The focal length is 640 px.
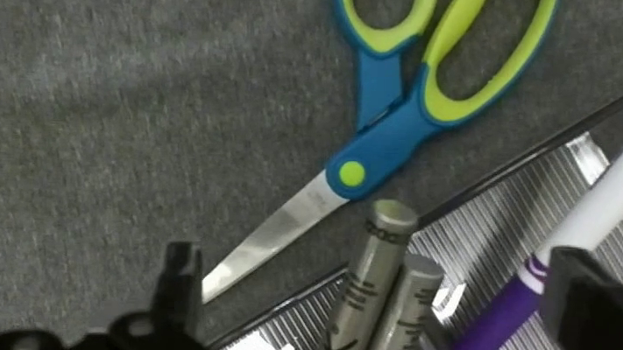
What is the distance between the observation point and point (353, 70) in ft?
0.87

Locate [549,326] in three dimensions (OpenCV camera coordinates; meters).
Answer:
(0.059, 0.038, 0.165)

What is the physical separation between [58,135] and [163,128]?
0.04 meters

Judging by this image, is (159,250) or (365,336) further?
(159,250)

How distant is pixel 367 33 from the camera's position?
0.25 metres

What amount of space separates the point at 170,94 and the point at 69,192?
0.06 metres

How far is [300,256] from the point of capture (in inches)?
10.47

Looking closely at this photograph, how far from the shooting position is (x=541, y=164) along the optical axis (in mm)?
266

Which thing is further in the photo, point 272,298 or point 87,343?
point 272,298

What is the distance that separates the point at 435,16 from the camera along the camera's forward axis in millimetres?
264

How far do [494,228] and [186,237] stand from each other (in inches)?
4.98

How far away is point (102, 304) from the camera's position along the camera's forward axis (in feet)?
0.88

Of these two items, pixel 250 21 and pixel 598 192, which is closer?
pixel 598 192

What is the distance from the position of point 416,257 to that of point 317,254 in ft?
0.17

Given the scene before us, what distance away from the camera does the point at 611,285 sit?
14.1cm

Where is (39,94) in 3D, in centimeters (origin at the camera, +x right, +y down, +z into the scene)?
(-11.4, -3.4, 26.3)

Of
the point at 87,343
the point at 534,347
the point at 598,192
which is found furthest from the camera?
the point at 534,347

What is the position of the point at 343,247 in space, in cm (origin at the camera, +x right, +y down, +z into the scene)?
(1.3, 3.0, 26.6)

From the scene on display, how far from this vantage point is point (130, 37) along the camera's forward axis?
0.26 meters

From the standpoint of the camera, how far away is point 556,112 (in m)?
0.27

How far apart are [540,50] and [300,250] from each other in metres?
0.12

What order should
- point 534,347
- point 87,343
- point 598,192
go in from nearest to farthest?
point 87,343 < point 598,192 < point 534,347

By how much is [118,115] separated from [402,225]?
0.13 meters
